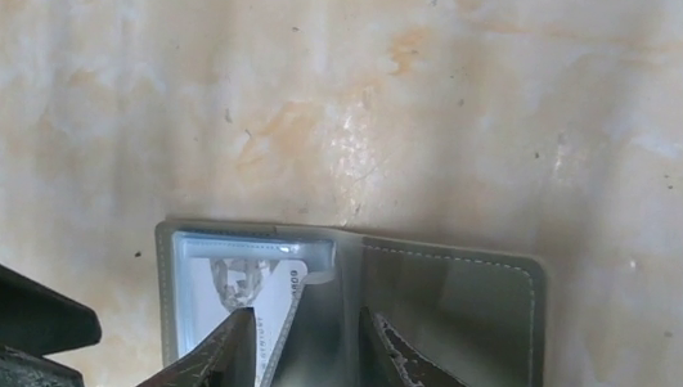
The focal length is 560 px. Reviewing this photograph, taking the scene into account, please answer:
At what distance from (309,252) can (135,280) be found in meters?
0.10

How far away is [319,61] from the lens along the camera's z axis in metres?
0.19

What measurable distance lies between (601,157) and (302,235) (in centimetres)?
9.2

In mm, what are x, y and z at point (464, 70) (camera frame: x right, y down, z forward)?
(35, -35, 163)

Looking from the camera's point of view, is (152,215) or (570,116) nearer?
(570,116)

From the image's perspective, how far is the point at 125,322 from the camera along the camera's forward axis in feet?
0.80

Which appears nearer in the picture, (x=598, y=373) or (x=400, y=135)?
(x=598, y=373)

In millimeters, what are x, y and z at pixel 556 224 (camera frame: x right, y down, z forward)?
(58, 9, 152)

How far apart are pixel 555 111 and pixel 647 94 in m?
0.02

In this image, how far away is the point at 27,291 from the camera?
186mm

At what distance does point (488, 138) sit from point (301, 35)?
0.07m

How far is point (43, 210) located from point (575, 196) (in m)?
0.24

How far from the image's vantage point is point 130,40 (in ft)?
0.75

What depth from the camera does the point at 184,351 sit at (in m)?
0.21

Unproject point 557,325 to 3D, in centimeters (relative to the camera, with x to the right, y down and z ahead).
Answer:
(6.0, 3.7, 15.3)

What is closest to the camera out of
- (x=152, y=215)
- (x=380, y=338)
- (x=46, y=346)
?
(x=380, y=338)

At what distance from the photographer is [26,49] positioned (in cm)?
26.5

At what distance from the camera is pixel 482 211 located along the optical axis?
0.532 ft

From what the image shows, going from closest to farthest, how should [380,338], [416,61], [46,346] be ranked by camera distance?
1. [380,338]
2. [416,61]
3. [46,346]

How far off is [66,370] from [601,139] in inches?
6.66

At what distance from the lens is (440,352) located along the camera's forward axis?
0.555 ft

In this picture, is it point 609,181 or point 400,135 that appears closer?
point 609,181

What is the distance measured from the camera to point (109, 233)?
0.801 feet
